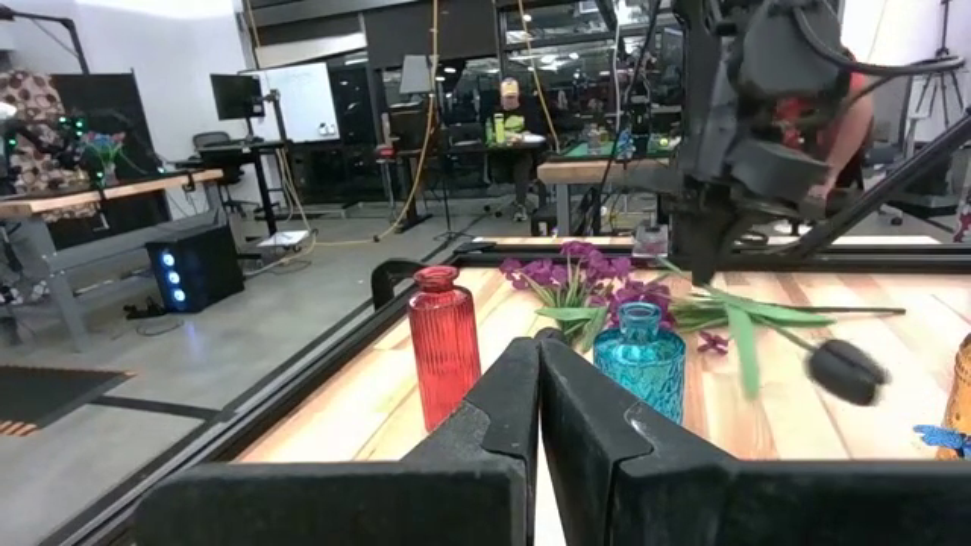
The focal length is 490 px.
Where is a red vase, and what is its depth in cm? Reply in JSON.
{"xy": [440, 305], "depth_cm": 36.9}
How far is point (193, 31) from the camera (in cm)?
443.8
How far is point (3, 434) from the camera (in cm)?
208.9
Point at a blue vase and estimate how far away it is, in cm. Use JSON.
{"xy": [639, 349], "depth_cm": 33.1}
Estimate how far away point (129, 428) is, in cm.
203.8
